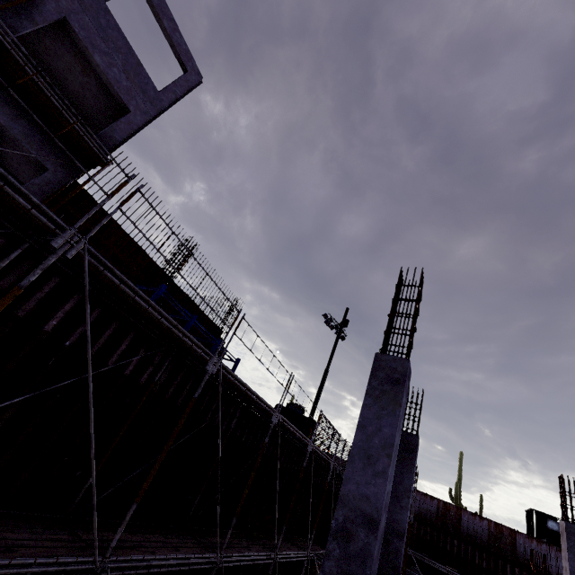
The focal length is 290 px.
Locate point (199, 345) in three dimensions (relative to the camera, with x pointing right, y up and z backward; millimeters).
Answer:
(-1985, -1313, -6516)

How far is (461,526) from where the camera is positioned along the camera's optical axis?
26062 mm

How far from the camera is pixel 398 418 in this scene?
15.0ft

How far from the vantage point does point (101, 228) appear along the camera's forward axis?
35.0 feet

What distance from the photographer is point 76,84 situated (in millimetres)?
11812

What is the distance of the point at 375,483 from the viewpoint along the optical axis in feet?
13.6

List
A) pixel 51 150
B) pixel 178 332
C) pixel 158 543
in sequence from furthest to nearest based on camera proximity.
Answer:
pixel 51 150 > pixel 158 543 > pixel 178 332

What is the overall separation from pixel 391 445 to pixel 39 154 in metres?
12.3

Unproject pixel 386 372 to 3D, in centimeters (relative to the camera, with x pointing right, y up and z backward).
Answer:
(176, -150, -509)

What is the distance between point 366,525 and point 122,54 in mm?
15558

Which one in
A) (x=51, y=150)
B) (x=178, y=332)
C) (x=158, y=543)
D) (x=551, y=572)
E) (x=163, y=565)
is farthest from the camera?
(x=551, y=572)

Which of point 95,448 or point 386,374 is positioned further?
point 95,448

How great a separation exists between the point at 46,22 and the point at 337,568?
15.1m

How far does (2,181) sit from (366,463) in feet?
21.1

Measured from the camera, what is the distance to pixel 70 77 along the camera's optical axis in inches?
459

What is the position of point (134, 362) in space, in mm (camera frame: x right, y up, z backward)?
(-3682, -1803, -6910)

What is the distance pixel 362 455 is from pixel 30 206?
5.85m

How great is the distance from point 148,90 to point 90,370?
12076 mm

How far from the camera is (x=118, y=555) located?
5.41m

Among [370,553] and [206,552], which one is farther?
[206,552]

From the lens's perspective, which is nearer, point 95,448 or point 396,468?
point 95,448

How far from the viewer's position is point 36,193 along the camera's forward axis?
29.4 feet

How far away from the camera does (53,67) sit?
1159 cm
